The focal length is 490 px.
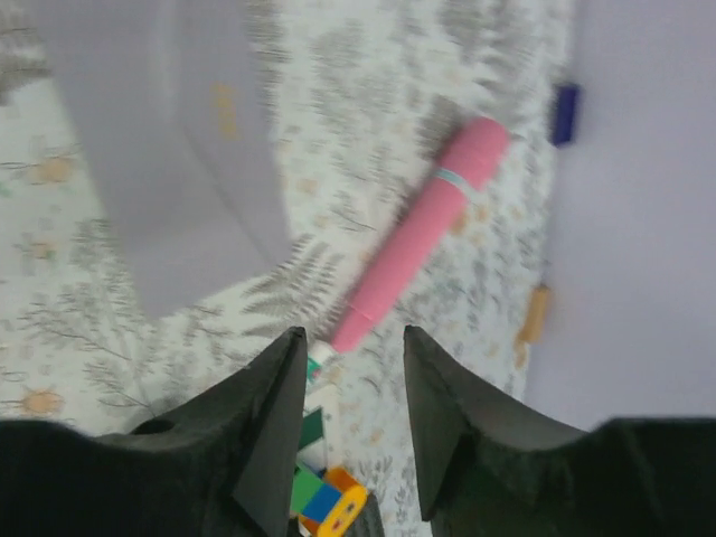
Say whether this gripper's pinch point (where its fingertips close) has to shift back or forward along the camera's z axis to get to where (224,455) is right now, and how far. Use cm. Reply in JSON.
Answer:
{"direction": "back", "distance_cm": 9.0}

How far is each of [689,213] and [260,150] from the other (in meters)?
0.437

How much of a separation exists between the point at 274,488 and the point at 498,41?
0.447 metres

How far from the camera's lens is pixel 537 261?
61.7 cm

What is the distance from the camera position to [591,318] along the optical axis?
2.001 feet

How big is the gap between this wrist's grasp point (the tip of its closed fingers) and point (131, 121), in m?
0.191

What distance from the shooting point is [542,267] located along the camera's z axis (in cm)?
63.3

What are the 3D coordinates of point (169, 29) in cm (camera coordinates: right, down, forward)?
(-10.1, -12.7, 25.7)

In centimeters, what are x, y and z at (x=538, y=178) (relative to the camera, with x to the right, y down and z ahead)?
(20.8, -10.4, 55.7)

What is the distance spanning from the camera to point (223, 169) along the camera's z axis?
0.990ft

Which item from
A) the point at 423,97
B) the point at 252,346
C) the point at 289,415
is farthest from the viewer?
the point at 423,97

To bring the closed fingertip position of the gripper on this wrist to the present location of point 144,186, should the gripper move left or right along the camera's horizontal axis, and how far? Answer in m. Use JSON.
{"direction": "left", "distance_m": 0.120}

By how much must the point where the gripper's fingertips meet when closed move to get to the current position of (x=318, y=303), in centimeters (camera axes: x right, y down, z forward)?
(-3.1, 0.8, 24.1)

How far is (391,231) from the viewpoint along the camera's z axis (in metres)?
0.420

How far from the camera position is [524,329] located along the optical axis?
652 mm

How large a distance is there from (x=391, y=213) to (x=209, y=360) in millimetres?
188

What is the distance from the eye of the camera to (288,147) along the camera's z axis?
0.328 m

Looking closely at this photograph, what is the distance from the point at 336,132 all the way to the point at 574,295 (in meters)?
0.419

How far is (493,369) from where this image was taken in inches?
24.85

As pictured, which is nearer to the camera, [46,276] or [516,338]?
[46,276]

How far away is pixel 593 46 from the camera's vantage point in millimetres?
508

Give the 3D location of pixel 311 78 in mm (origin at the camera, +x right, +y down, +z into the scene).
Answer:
(-31, -126, 323)

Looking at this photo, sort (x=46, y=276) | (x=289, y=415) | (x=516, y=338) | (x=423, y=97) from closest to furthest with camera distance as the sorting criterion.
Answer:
(x=289, y=415)
(x=46, y=276)
(x=423, y=97)
(x=516, y=338)

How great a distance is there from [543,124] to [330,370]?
1.153 ft

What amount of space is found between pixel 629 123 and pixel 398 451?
1.415 feet

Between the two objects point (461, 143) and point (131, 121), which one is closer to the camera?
point (131, 121)

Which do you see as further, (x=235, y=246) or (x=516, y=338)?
(x=516, y=338)
